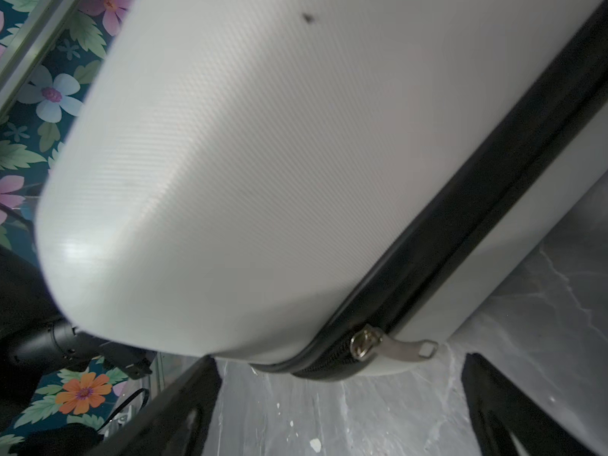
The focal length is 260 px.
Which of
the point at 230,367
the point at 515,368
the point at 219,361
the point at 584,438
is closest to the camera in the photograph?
the point at 584,438

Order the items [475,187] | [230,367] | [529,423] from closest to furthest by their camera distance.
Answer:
[529,423] → [475,187] → [230,367]

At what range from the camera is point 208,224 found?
0.220 ft

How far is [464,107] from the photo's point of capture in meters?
0.063

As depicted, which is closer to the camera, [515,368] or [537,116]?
[537,116]

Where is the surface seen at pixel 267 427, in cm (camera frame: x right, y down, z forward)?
(-3.5, 19.4, 27.8)

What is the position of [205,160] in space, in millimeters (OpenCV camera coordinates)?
(-21, -14, 59)

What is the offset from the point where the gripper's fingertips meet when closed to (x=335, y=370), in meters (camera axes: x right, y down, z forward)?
(0.002, 0.011, 0.018)

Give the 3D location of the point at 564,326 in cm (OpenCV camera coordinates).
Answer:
(14.8, 5.3, 12.7)

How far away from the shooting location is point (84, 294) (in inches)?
3.03

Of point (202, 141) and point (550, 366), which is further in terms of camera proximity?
point (550, 366)

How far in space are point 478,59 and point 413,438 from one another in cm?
20.9

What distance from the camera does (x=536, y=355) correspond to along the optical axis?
13.3 centimetres

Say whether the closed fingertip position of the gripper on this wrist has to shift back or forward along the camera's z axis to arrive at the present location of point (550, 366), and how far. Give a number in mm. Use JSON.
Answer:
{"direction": "forward", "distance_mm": 32}

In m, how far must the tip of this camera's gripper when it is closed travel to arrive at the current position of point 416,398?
0.125

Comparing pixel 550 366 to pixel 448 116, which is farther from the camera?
pixel 550 366

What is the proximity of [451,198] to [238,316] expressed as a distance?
0.080 m

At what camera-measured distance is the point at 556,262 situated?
13.8 cm

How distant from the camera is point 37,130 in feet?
1.742

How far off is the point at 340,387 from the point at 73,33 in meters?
0.711

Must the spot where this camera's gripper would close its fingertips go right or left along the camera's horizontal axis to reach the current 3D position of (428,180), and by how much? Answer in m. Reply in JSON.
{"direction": "right", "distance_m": 0.027}

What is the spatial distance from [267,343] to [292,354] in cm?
1.5

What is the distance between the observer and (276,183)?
63mm

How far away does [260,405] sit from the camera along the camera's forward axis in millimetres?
300

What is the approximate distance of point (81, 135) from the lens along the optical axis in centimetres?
7.1

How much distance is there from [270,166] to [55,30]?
67.1 cm

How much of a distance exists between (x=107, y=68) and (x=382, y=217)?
0.080 meters
